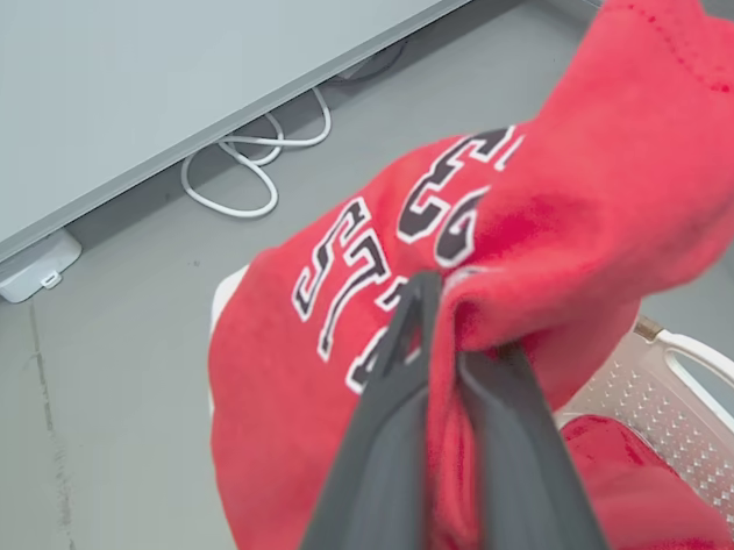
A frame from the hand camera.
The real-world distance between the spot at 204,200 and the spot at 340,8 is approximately 0.269 m.
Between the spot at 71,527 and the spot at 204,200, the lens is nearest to the spot at 71,527.
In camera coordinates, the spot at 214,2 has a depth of 0.562 m.
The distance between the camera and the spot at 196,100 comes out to 0.622 m.
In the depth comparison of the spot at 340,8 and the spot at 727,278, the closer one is the spot at 727,278.
